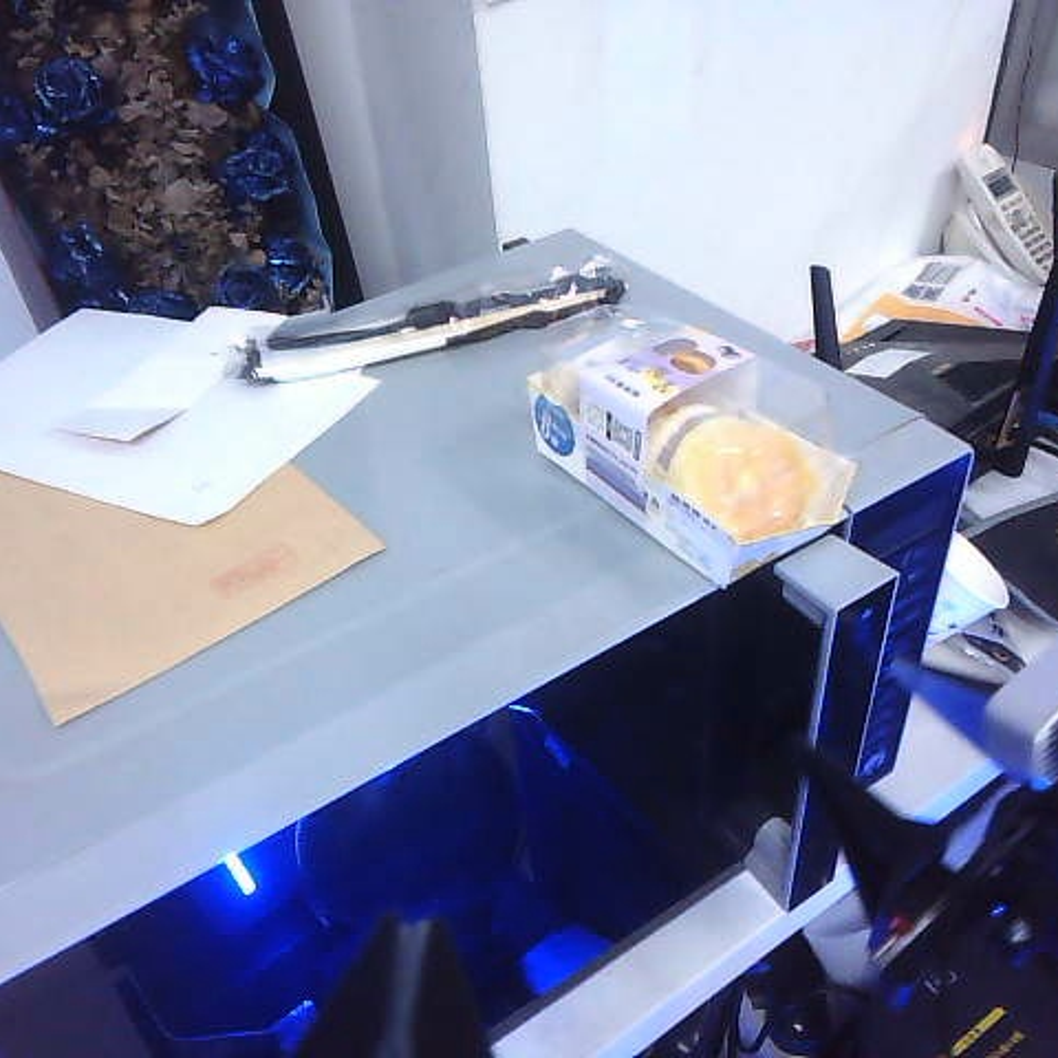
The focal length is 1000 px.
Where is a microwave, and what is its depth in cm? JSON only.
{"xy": [519, 732], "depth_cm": 38.0}
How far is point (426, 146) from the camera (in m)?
0.80
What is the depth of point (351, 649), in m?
0.39
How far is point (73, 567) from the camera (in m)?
0.44
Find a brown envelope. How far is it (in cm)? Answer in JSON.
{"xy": [106, 594], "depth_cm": 42.1}
